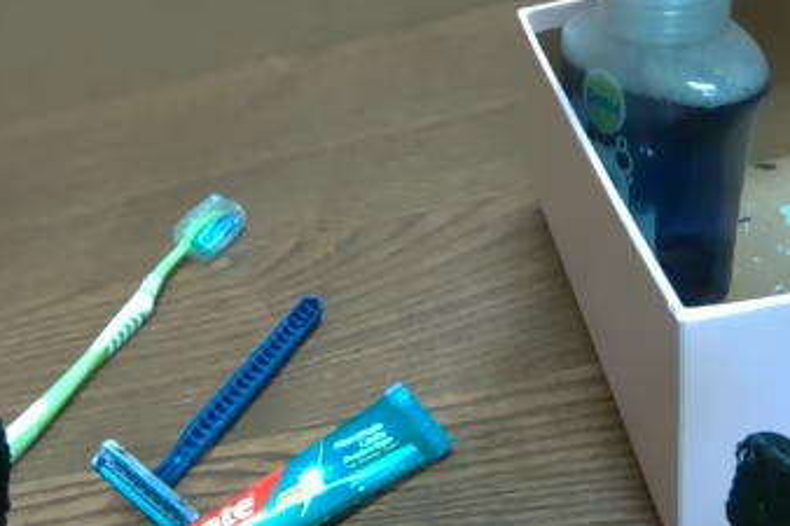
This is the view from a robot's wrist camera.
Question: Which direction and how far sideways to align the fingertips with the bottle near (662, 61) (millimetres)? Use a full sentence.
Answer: Relative to the jaws, the side-to-side position of the bottle near (662, 61) is 95 millimetres right.

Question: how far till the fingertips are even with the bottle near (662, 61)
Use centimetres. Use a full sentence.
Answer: Ignoring sideways offset, the bottle near (662, 61) is ahead of the fingertips along the tool axis by 16.7 centimetres.

